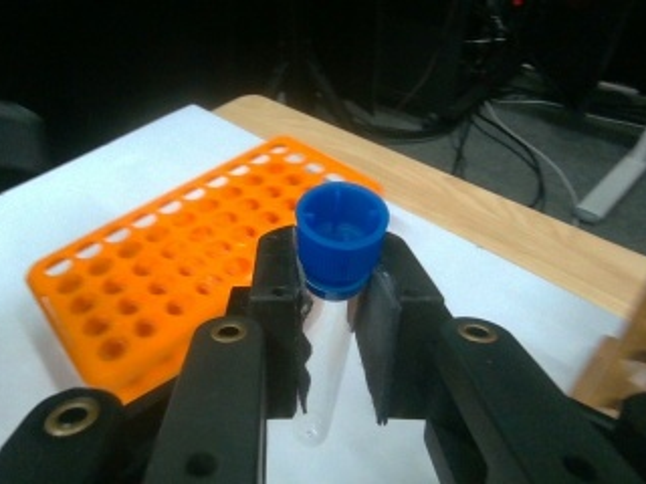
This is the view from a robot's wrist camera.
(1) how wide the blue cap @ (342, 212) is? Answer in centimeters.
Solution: 1.3 cm
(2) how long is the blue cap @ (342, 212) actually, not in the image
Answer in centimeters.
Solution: 2.0 cm
